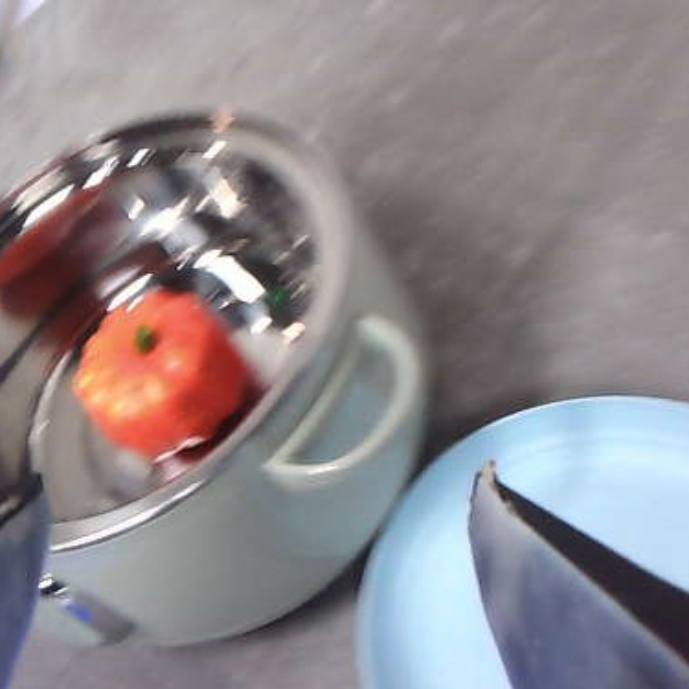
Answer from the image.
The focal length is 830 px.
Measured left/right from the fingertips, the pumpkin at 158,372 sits 45 millimeters to the left.
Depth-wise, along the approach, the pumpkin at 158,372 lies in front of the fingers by 224 millimeters.
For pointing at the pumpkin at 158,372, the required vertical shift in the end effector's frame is down.
